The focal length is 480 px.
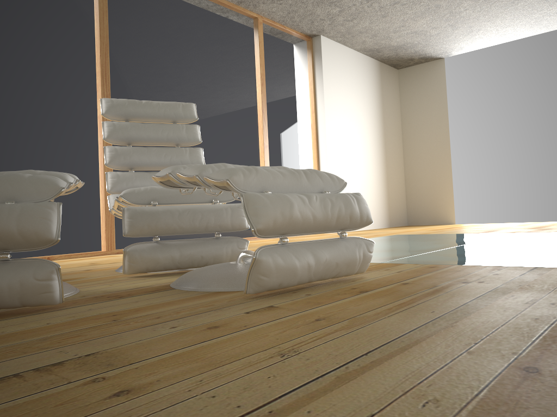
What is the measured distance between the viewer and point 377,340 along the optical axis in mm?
856

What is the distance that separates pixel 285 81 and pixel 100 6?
2.33 metres

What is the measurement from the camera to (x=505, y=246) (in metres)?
2.70

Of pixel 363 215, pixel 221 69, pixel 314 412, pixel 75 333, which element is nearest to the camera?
pixel 314 412

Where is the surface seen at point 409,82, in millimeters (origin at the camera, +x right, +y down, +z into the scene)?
(2018, -1719, 7437)

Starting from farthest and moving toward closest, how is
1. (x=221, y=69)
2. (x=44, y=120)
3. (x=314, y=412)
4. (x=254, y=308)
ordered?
1. (x=221, y=69)
2. (x=44, y=120)
3. (x=254, y=308)
4. (x=314, y=412)

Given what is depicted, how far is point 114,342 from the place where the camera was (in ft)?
3.06

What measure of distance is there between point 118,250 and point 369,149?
3.98 metres

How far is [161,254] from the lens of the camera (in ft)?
6.78

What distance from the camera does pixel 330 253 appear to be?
1.53m

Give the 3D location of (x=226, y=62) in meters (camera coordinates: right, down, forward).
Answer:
(-0.53, -1.33, 4.86)

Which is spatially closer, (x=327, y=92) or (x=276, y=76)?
(x=276, y=76)

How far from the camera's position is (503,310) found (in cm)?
105

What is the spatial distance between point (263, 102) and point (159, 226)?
3392 mm

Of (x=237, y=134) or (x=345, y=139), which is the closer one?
(x=237, y=134)

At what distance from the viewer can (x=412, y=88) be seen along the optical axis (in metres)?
7.40

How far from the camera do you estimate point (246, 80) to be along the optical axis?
5.08 m

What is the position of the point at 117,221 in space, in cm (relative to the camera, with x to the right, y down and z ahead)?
(-127, 21, 380)

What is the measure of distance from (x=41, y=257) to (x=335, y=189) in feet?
8.06

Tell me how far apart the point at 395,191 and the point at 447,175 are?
0.78m

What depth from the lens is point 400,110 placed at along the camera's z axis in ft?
24.7

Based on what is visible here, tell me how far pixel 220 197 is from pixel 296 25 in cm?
392

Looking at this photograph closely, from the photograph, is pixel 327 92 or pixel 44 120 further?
pixel 327 92
